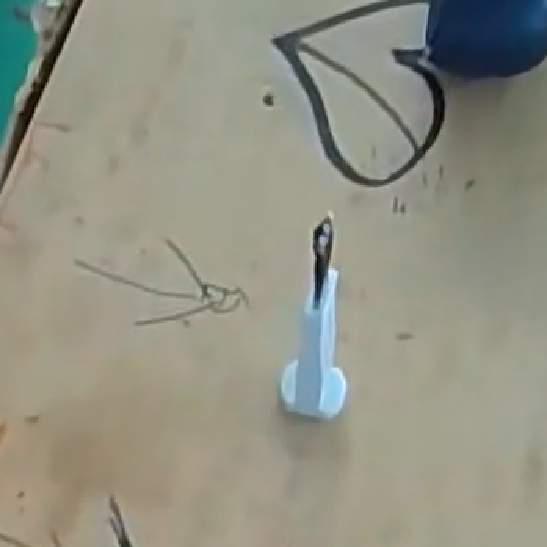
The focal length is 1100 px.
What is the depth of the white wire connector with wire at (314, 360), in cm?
42.7
